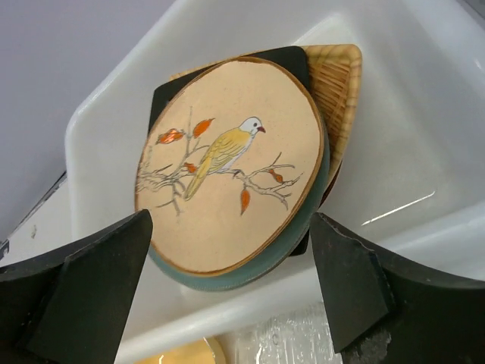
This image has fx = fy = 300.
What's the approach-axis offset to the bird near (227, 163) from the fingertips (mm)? about 107 millimetres
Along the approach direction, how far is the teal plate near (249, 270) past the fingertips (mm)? about 14 millimetres
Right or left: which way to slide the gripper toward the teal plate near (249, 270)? right
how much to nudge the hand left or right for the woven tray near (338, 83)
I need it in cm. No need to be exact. right: 9 centimetres
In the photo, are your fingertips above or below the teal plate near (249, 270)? above
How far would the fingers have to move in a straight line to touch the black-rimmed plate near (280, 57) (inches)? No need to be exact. about 7 inches
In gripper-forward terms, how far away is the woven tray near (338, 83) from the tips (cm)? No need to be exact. about 14 centimetres
